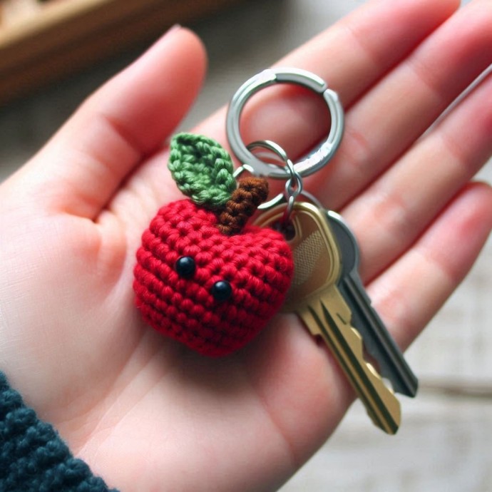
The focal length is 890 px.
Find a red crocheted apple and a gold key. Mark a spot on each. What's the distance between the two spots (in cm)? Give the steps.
Red crocheted apple: at (210, 255), depth ~ 17.9 cm
Gold key: at (331, 306), depth ~ 19.9 cm
Gap in the image plane ~ 2.9 cm
Depth gap = 19.9 - 17.9 = 2.0 cm
Total distance = sqrt(gap in the image plane**2 + depth gap**2) = sqrt(2.9**2 + 2.0**2) = 3.5 cm
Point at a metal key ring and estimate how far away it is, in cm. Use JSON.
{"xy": [284, 78], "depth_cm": 20.3}
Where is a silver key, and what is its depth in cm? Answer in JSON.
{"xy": [369, 315], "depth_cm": 20.1}
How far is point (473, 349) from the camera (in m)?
0.260
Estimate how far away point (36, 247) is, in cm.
19.0
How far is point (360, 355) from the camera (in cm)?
19.8
